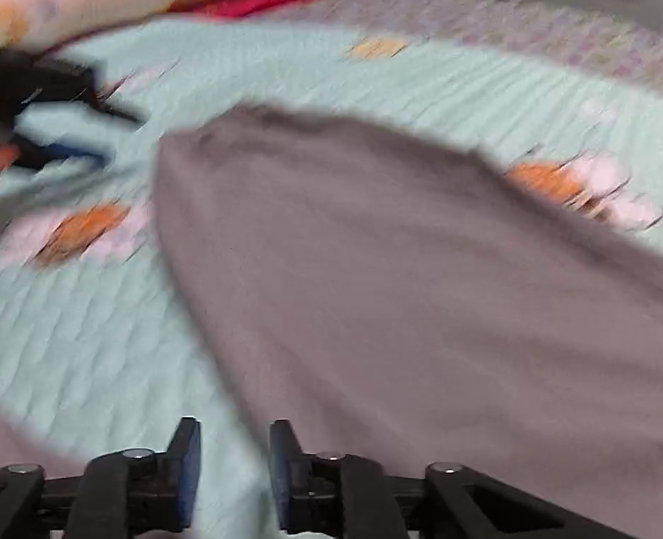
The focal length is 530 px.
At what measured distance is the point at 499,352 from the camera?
8.77 inches

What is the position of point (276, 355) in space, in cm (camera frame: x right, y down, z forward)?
(-2.3, 3.7, 22.4)

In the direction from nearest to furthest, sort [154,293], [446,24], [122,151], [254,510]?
[254,510]
[154,293]
[122,151]
[446,24]

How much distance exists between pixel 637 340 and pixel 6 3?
0.98 meters

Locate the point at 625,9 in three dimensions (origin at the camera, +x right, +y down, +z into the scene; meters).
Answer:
(1.270, -1.084, 1.760)

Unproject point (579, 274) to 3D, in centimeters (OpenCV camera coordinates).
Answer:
(13.7, 0.1, 26.8)

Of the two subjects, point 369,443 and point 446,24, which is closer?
point 369,443

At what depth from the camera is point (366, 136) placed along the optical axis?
0.41 metres

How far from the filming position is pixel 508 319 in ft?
0.79

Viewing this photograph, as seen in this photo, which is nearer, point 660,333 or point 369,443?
point 369,443

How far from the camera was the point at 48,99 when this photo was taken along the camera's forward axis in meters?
0.32

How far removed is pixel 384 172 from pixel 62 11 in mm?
778

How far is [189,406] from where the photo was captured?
0.21 metres

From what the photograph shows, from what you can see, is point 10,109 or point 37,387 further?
point 10,109

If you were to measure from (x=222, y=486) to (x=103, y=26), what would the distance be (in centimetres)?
101.1

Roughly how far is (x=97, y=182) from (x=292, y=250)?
21.2cm

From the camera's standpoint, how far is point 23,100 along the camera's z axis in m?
0.31

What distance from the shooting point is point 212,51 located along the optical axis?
74.6cm

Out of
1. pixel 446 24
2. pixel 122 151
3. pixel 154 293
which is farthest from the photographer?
pixel 446 24

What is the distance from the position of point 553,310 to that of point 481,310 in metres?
0.04

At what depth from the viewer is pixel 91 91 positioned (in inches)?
13.17

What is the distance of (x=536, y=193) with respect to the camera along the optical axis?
336 millimetres

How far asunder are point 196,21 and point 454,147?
805 millimetres
